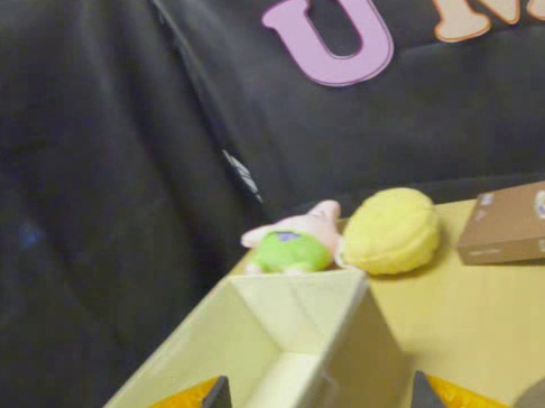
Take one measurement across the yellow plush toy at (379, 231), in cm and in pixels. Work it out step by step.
Actual span ≈ 15.2 cm
Edge pixels: (344, 231), (439, 231)
Span in the image = 439 − 344 = 95 px
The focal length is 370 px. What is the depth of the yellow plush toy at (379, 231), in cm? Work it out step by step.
Distance from the camera = focal length × actual span ÷ span in the image = 370 × 15.2 ÷ 95 = 59.2 cm
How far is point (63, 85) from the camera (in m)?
0.691
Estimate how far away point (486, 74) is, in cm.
67.6
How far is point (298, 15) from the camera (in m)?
0.772
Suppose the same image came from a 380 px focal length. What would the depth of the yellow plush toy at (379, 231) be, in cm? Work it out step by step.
Distance from the camera = focal length × actual span ÷ span in the image = 380 × 15.2 ÷ 95 = 60.8 cm
